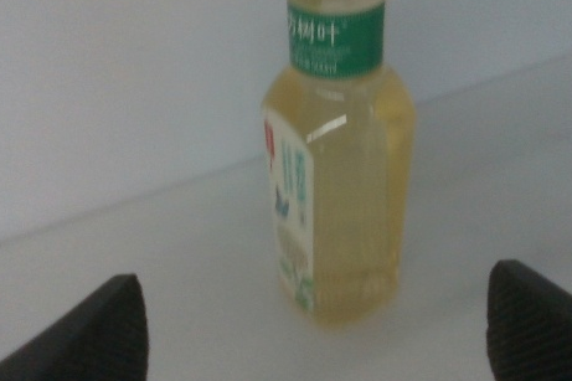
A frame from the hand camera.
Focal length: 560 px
Query: fingertips to the bottle, forward component along the gripper's pointing direction only? Use inches. No need to be exact.
Result: Roughly 5 inches ahead of the tips.
Query: wrist cam says up or down from the gripper's centerline for the bottle?
Result: Nudge it up.
Query: To center the gripper on the bottle, go left or right?
Result: Right!
